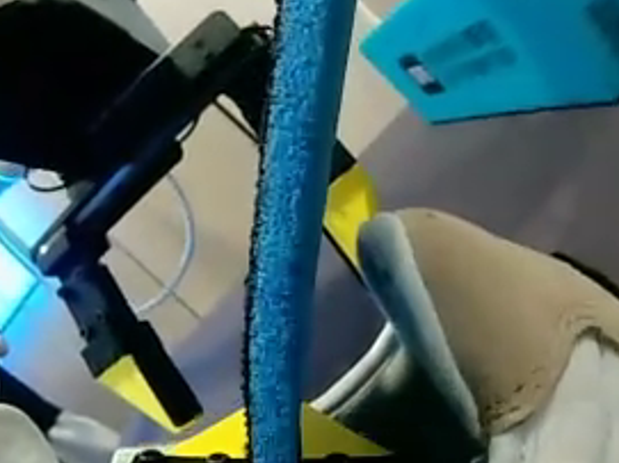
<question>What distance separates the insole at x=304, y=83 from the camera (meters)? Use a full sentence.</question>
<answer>Along the camera's viewing axis, the insole at x=304, y=83 is 0.061 meters out.</answer>
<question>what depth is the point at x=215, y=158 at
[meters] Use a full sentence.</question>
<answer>The range from the camera to the point at x=215, y=158 is 1.565 meters.</answer>
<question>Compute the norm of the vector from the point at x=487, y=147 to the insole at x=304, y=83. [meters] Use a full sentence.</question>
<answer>The segment joining the point at x=487, y=147 and the insole at x=304, y=83 has a length of 0.381 meters.</answer>
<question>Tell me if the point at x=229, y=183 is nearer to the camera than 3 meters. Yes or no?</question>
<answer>yes</answer>
